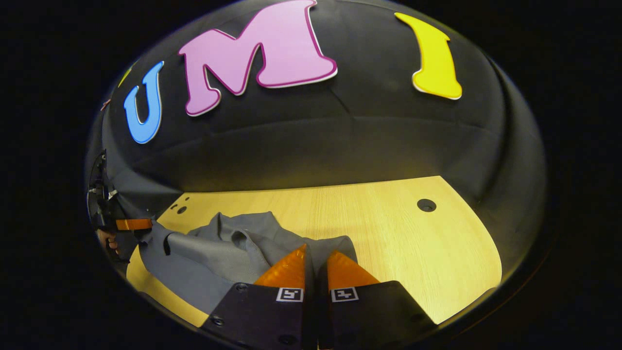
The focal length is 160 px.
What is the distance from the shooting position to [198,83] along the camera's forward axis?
0.218m

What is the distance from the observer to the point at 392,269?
0.644 feet

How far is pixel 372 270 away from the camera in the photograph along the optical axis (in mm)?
208

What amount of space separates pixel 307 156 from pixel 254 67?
0.270 metres

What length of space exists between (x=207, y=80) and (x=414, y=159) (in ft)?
1.882

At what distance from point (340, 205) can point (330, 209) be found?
0.028 meters

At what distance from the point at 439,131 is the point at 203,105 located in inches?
23.31

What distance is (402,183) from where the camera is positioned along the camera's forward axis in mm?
415

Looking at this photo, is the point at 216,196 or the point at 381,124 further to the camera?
the point at 216,196

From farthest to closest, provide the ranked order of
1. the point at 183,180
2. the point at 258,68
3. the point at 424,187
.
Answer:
the point at 183,180 > the point at 424,187 > the point at 258,68

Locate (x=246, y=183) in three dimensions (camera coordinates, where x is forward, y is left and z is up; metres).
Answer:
(0.476, 0.212, -0.019)

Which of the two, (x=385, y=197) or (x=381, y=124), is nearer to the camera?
(x=381, y=124)

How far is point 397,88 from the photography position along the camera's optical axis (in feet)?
0.770

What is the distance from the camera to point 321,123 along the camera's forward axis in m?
0.313

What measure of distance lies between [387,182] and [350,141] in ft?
0.648

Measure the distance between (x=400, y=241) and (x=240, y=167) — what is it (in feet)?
1.473

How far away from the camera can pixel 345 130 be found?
12.73 inches

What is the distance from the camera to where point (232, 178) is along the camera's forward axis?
45.6cm

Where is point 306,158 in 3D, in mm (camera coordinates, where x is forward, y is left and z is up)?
(388, 12, 59)

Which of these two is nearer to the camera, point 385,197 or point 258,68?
point 258,68

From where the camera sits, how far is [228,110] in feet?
0.930

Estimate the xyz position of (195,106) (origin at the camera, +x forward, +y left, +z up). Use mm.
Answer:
(258, 283, 200)

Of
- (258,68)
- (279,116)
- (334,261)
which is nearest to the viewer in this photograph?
(334,261)
